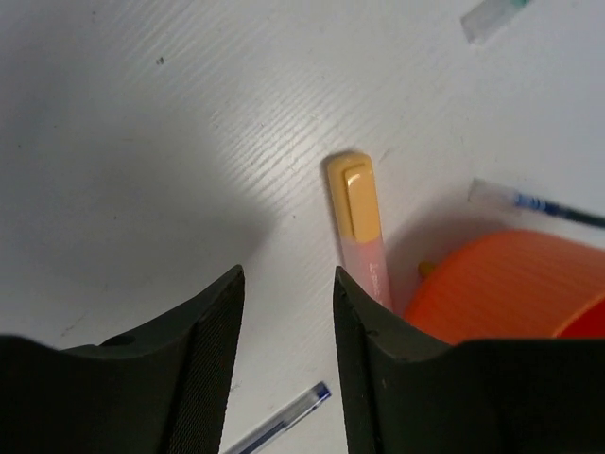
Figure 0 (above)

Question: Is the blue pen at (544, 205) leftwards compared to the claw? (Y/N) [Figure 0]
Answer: N

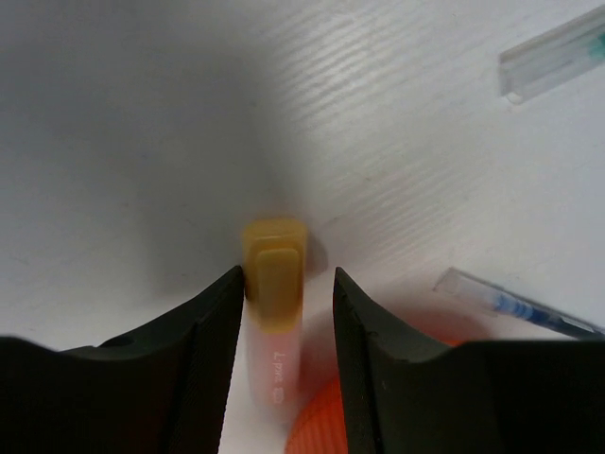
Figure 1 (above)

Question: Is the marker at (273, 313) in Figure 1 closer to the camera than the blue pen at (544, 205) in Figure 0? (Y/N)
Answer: Y

